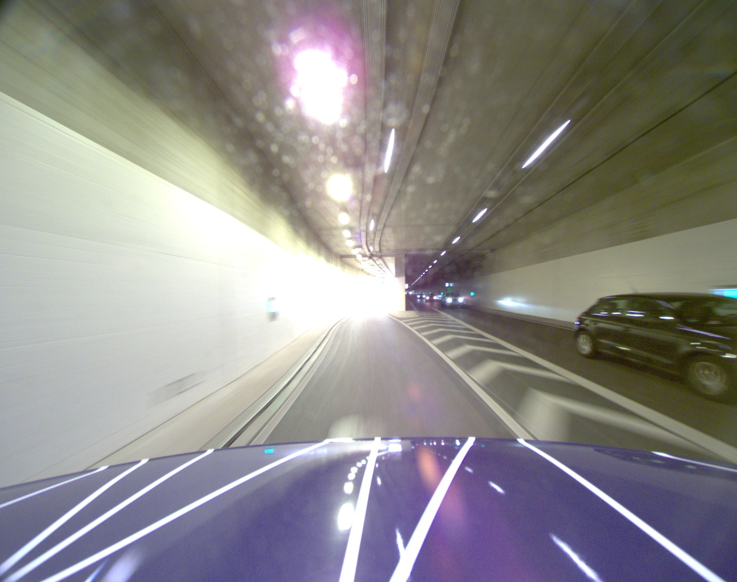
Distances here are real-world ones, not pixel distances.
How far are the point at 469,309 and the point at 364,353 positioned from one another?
2427cm

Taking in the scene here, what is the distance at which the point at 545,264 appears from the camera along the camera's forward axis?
14633mm

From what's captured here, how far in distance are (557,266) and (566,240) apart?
1359 mm

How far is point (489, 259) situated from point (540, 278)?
9.78 metres

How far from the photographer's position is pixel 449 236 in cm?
1568

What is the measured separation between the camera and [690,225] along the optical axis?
278 inches

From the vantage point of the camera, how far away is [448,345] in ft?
31.7

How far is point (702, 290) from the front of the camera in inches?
264

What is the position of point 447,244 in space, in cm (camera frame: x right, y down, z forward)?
(509, -291, 1761)

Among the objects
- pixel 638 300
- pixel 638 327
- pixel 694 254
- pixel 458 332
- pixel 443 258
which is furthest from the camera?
pixel 443 258

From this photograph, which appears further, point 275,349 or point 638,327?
point 275,349

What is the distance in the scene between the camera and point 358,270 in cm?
3452

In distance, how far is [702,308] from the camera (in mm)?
6688

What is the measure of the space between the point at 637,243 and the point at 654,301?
1948mm

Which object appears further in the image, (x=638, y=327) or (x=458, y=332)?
(x=458, y=332)

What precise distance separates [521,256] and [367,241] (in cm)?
1000

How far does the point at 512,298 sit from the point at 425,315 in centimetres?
679

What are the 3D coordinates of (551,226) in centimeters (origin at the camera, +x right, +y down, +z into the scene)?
(879, -308, 1310)

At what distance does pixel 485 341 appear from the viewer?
10087 mm

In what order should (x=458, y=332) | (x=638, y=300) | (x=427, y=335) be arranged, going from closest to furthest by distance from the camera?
1. (x=638, y=300)
2. (x=427, y=335)
3. (x=458, y=332)

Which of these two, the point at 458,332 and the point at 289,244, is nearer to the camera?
the point at 289,244

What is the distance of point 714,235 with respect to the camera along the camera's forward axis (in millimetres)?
6489

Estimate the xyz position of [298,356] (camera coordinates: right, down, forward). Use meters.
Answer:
(-1.96, 1.84, 7.85)
